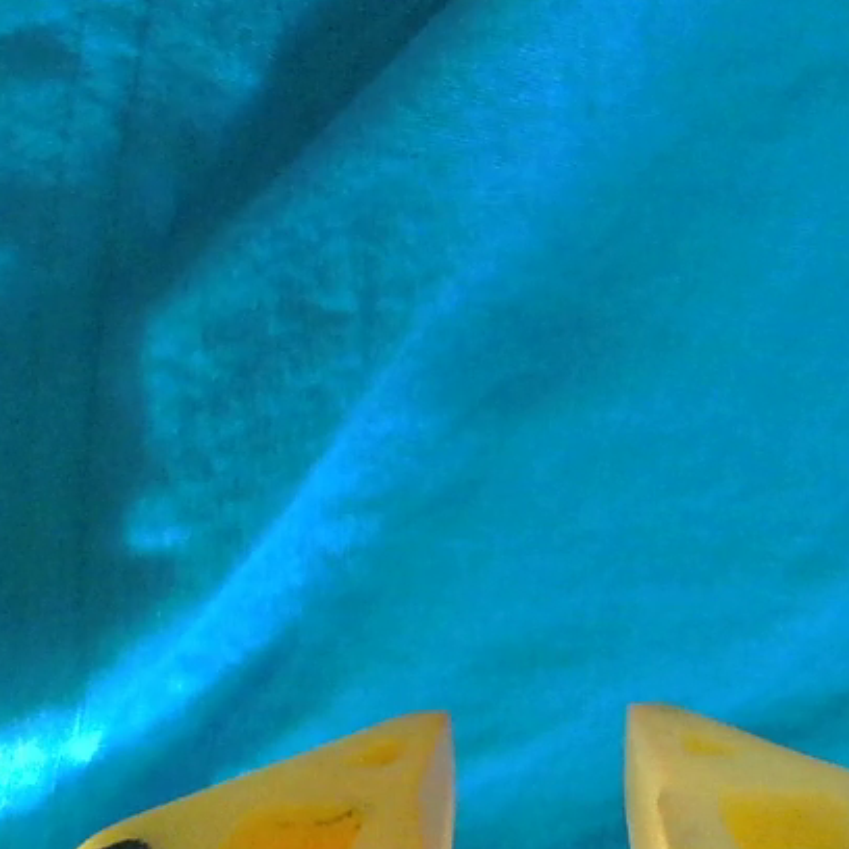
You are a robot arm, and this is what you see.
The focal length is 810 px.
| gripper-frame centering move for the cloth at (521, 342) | 0.1in left, 1.2in up |
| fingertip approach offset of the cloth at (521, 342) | 2.1in |
